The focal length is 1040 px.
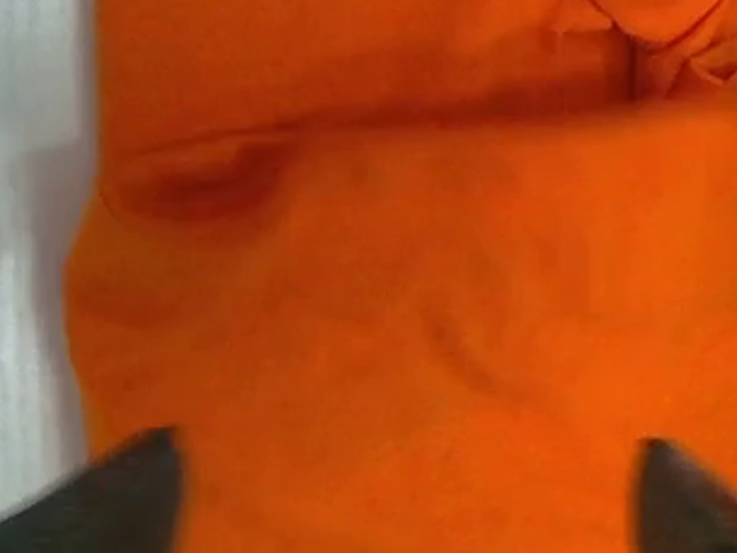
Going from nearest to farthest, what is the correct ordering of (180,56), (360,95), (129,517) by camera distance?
(129,517), (180,56), (360,95)

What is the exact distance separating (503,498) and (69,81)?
0.482 feet

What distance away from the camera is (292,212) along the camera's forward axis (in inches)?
7.72

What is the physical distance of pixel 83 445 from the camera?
19.6cm

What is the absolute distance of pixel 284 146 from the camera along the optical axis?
19.2 centimetres

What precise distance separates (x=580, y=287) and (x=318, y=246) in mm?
76

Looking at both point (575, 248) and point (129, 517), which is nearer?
point (129, 517)

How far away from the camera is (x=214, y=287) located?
194mm

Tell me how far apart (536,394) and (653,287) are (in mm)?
42

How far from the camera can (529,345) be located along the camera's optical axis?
0.803 ft

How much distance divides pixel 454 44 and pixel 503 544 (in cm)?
13.0

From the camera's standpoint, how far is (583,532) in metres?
0.279

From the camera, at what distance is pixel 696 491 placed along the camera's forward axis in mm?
115

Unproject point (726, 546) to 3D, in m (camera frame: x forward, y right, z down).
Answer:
(0.097, 0.035, 0.026)

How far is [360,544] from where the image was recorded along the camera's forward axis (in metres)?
0.237

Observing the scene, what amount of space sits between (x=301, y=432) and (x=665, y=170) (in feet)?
0.349

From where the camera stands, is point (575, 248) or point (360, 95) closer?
point (360, 95)

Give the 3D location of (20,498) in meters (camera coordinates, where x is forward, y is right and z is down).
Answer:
(0.194, -0.062, 0.040)

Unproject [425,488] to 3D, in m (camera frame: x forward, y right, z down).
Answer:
(0.242, 0.014, 0.049)

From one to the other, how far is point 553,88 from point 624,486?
123 millimetres

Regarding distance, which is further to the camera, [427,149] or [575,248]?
[575,248]

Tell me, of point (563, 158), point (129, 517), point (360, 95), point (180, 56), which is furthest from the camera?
point (563, 158)

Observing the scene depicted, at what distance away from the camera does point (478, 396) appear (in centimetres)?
24.1
